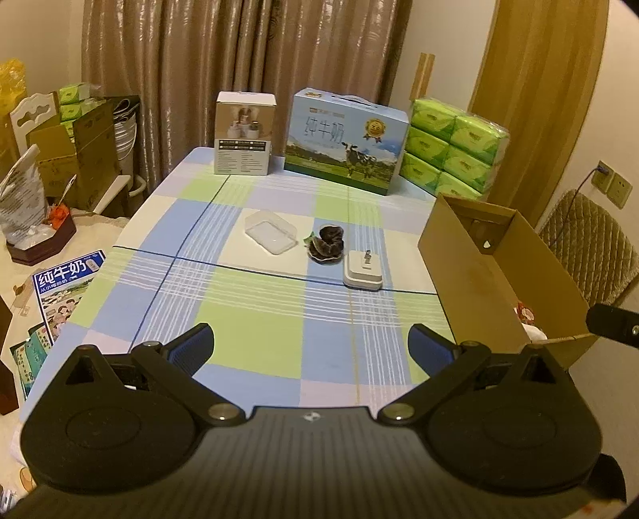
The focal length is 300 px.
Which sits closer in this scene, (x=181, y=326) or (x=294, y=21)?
(x=181, y=326)

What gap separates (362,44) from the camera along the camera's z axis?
4.105ft

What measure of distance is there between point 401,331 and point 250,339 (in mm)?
220

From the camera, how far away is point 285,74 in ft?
4.383

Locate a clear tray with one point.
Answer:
(270,236)

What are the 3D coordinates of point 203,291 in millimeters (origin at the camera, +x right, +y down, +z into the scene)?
(-161, 55, 421)

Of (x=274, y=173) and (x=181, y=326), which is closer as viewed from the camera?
(x=181, y=326)

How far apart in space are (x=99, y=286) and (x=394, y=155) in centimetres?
66.6

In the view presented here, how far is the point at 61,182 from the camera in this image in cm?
83.6

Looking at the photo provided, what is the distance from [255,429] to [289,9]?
1.624m

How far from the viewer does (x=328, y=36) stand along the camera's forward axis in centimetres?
117.6

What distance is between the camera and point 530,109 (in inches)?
25.98

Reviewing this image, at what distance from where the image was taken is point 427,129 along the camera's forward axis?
72.0 cm

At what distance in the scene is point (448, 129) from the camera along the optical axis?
669 mm

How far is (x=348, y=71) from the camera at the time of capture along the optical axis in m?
1.347

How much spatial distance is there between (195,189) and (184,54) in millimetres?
1149

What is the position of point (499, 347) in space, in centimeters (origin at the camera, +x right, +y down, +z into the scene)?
(23.7, 11.8, 31.2)
